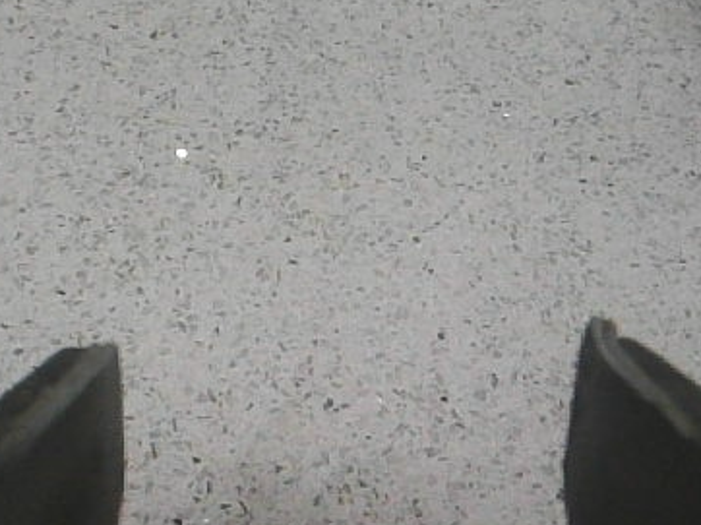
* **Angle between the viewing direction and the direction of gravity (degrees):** 30
